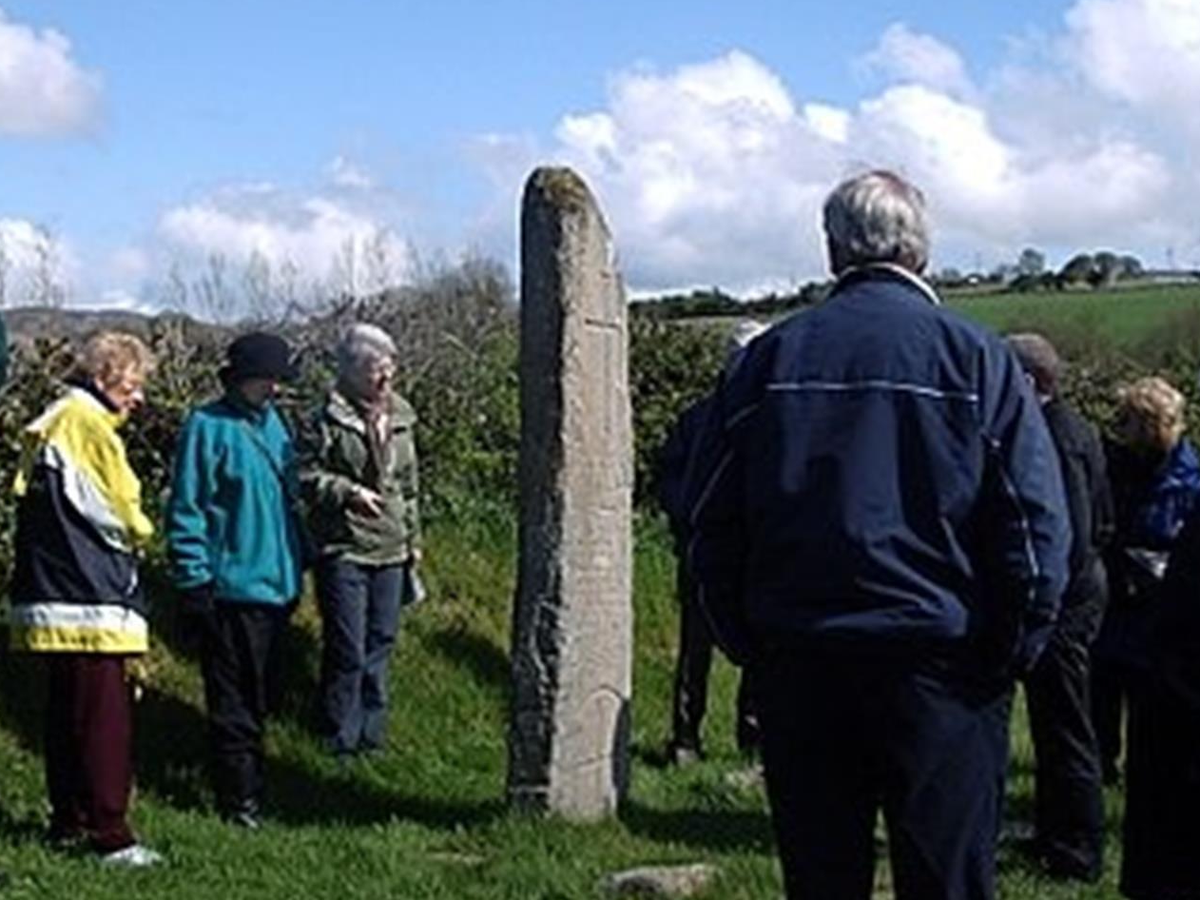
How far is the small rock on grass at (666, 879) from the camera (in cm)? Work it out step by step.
Edge pixels: (602, 885), (715, 878)
Real span ≈ 38.4 cm
Span in the image = √((715 - 602)² + (885 - 878)²) = 113 px
Focal length ≈ 2330 px
Depth = focal length × real span / span in the image = 2330 × 38.4 / 113 = 791.8 cm
